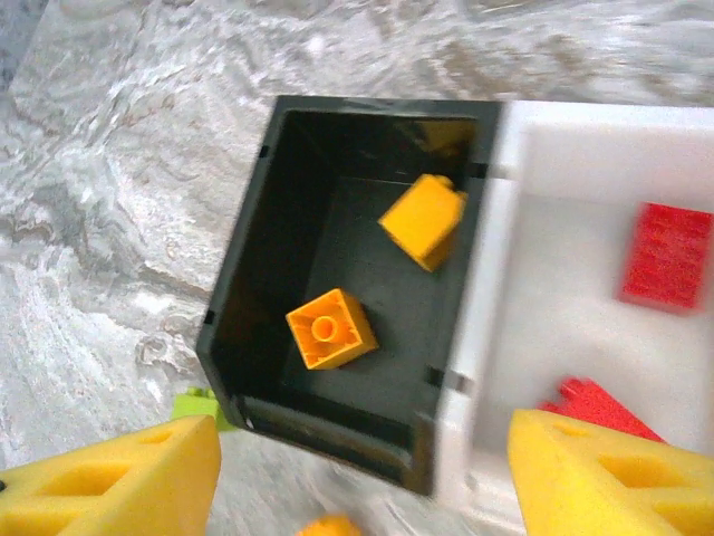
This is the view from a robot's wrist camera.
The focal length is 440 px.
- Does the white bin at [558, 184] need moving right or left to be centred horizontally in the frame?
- left
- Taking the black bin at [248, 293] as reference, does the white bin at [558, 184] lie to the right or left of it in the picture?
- right
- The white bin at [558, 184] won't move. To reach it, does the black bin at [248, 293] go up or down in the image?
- up
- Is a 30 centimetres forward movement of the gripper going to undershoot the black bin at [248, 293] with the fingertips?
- no
